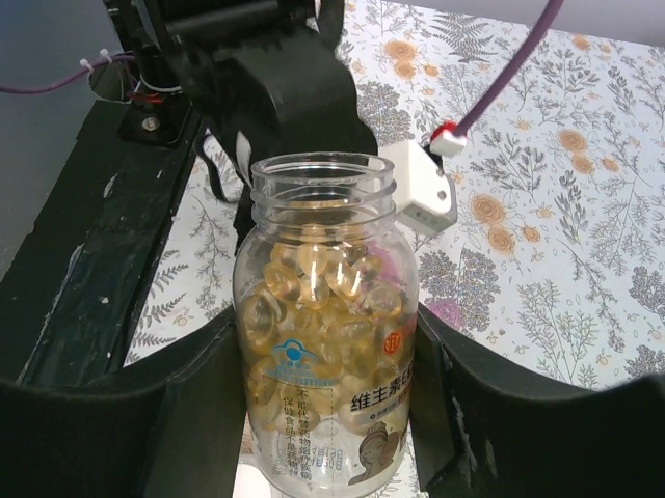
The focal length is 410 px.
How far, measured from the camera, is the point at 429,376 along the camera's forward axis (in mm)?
104

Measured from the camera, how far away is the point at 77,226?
0.404 m

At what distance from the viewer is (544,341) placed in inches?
15.52

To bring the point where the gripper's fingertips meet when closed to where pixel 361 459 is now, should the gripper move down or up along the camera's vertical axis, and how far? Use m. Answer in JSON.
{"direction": "down", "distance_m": 0.035}

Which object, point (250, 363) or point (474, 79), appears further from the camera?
point (474, 79)

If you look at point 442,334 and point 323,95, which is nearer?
point 442,334

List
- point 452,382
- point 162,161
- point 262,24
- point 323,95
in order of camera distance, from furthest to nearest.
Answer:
point 162,161
point 262,24
point 323,95
point 452,382

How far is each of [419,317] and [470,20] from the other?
2.207 ft

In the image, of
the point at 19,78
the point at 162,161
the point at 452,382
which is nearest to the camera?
the point at 452,382

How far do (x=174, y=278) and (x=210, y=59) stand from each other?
26.0 cm

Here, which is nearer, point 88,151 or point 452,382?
point 452,382

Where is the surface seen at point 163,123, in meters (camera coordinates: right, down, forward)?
(-0.196, -0.150, 0.469)

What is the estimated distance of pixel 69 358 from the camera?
0.347 meters

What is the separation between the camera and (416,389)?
119mm

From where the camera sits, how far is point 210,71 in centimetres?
17.8

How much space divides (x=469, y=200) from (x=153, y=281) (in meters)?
0.347

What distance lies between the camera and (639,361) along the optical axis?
394 mm

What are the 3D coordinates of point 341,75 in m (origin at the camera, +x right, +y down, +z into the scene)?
(0.003, -0.068, 0.155)

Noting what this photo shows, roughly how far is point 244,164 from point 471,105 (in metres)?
0.456

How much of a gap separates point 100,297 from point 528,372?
15.33 inches

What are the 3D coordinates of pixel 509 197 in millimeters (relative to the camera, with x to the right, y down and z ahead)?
(206, -65, 474)

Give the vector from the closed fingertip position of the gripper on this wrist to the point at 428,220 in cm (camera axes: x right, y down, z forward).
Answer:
(6.3, -4.0, 11.3)

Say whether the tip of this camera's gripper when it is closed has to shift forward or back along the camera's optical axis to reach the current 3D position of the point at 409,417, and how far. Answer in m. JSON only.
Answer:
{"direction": "back", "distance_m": 0.023}

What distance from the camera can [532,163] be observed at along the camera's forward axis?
0.504 m

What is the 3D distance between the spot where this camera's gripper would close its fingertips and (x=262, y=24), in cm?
13.2

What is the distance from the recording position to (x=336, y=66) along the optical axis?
15.7 cm

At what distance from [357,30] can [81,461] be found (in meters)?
0.652
